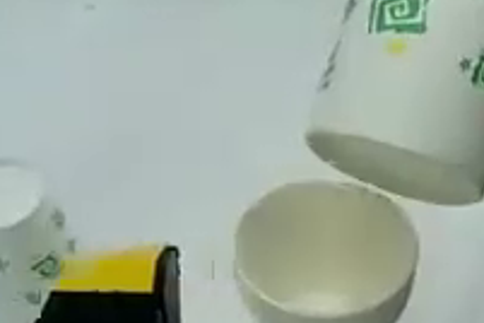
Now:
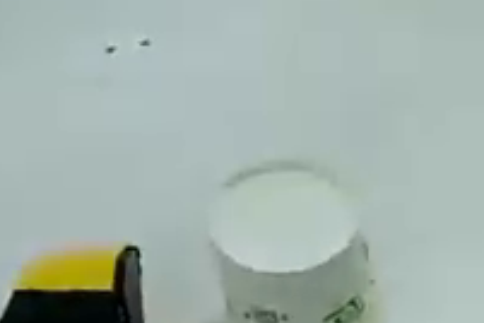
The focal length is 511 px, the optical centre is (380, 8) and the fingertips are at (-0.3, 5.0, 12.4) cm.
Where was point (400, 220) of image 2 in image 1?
[138, 223]
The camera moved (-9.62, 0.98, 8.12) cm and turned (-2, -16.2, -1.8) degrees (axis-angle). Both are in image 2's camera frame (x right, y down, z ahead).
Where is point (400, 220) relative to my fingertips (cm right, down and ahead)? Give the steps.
Match in image 1: (138, 223)
Lens distortion: too large to triangulate
Estimated depth ≈ 26.3 cm
Right of the camera ≈ 1.1 cm
Down from the camera ≈ 11.6 cm
Offset = (right, down, depth) - fingertips = (1.1, 11.6, 26.3) - (-0.3, 5.0, 12.4) = (1.4, 6.6, 13.9) cm
Between the fingers? no
